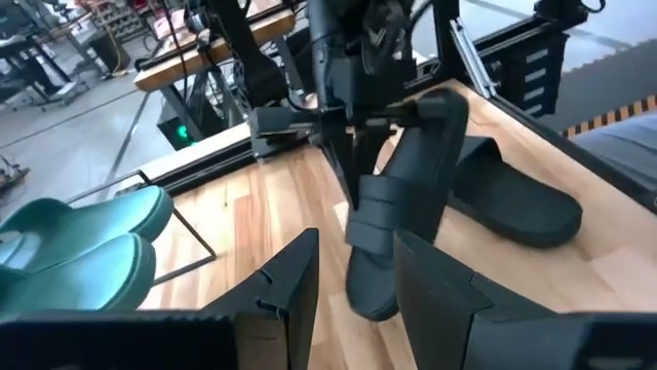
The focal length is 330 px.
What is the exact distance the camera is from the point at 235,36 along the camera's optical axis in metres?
0.535

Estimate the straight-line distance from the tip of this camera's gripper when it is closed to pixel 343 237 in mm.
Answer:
363

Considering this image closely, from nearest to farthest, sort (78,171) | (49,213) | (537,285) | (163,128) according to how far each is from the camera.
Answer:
(537,285)
(49,213)
(163,128)
(78,171)

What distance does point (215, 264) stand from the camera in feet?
1.680

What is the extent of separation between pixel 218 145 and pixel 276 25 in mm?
987

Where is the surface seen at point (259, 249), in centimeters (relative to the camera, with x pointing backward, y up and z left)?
(-50.5, -9.3, 10.8)

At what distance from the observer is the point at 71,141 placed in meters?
3.800

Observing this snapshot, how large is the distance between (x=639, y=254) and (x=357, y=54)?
34.3cm

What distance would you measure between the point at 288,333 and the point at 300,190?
1.682 ft

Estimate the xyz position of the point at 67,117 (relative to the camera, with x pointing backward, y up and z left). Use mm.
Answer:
(-4487, 958, 3593)

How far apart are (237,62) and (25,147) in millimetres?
5117

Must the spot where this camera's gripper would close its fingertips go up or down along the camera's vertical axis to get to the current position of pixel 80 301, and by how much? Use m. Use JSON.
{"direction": "down", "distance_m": 0.074}

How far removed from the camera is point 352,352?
1.162 ft

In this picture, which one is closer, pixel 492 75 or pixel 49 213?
pixel 49 213

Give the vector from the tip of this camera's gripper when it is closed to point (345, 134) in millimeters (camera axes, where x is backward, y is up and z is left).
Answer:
(-185, 67, -3)

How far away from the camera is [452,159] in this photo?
28.4 centimetres

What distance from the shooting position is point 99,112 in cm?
427.0

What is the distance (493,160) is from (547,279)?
0.523ft

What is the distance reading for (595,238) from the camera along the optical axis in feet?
1.166

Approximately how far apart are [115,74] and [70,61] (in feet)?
2.149

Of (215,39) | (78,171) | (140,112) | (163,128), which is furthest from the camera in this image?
(140,112)

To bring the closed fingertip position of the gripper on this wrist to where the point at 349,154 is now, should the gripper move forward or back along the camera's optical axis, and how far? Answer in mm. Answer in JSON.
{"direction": "forward", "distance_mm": 189}

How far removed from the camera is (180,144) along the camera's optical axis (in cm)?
211.2

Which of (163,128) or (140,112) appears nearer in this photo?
(163,128)

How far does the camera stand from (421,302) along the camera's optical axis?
7.9 cm

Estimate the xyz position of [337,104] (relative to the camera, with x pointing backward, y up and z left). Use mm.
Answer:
(-287, 72, -6)

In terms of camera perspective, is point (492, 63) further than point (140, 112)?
No
